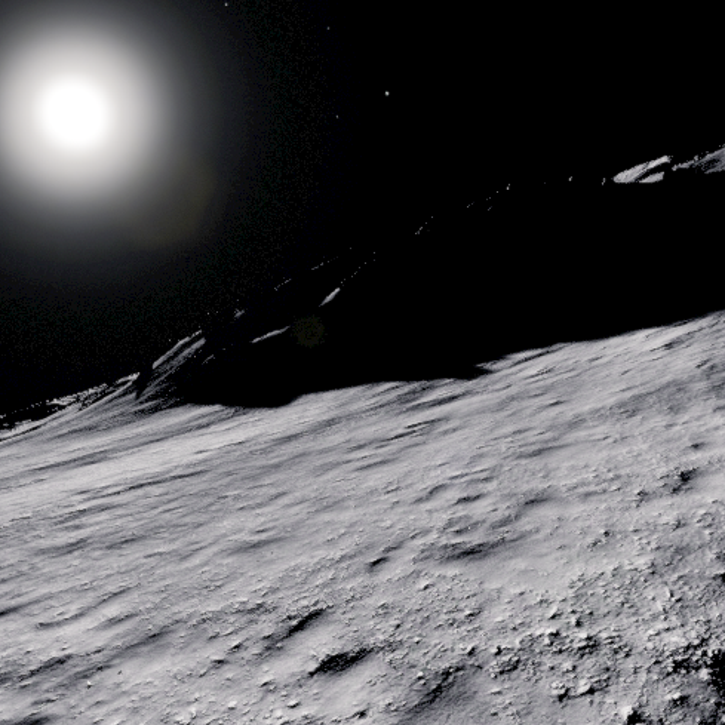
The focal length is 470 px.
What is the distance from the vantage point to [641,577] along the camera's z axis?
4790 millimetres

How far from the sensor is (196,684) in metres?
4.86

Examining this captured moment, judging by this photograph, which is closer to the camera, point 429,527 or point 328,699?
point 328,699

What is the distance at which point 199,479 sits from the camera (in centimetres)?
1533

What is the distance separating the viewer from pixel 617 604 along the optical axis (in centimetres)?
447

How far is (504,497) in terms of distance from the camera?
7.84 metres

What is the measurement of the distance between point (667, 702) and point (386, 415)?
14866mm

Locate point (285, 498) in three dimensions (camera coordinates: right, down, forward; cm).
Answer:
(-178, 323, 1086)

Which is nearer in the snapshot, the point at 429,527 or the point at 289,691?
the point at 289,691

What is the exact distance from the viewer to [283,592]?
21.0 feet

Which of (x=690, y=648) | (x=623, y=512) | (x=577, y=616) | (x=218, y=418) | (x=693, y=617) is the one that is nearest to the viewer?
(x=690, y=648)

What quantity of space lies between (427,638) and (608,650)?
168 cm

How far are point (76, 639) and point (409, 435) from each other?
9.70 metres

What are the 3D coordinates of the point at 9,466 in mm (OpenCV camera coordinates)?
(-25801, 7822, 34884)

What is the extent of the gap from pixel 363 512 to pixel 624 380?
9.31 metres

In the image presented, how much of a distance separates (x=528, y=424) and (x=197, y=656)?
9.33 metres

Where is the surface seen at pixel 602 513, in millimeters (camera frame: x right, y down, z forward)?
(3346, 2138, 6404)

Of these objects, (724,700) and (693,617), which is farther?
(693,617)

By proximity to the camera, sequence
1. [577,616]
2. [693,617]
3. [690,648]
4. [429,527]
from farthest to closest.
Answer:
[429,527], [577,616], [693,617], [690,648]

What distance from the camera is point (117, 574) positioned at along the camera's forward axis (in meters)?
8.64

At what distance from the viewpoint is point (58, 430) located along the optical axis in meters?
55.5

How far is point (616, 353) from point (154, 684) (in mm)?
17397

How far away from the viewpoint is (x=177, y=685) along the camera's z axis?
4913 mm
